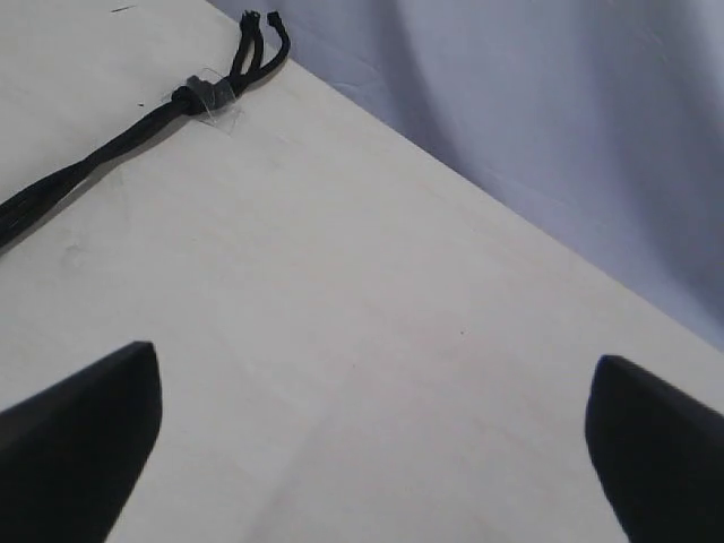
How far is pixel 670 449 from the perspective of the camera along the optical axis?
0.09 m

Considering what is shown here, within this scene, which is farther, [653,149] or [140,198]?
[653,149]

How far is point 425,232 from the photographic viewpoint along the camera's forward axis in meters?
0.46

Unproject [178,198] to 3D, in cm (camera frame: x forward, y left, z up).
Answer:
(39.4, 12.8, 3.6)

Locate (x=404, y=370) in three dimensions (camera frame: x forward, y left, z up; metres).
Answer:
(0.381, -0.030, -0.083)

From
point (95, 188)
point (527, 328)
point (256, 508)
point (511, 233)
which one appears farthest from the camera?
point (511, 233)

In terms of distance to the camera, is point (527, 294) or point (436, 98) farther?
point (436, 98)

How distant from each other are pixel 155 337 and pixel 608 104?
1.712 feet

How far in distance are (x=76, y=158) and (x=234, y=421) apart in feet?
0.69

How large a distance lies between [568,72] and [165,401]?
0.60 meters

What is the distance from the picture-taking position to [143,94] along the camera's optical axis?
436mm

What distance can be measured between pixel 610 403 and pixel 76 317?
30.5cm

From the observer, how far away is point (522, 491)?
36.3cm

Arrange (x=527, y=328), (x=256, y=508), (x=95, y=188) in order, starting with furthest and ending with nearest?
(x=527, y=328)
(x=95, y=188)
(x=256, y=508)

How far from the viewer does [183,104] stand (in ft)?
1.40

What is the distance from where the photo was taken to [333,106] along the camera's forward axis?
0.51 meters

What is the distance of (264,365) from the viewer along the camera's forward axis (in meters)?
0.35

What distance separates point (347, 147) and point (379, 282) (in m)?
0.14

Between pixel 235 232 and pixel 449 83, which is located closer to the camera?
pixel 235 232

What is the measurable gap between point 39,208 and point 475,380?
1.012 feet

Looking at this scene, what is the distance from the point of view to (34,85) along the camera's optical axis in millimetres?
404

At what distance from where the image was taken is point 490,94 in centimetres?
62.0

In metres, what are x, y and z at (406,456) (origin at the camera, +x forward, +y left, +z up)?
(0.348, -0.029, -0.128)
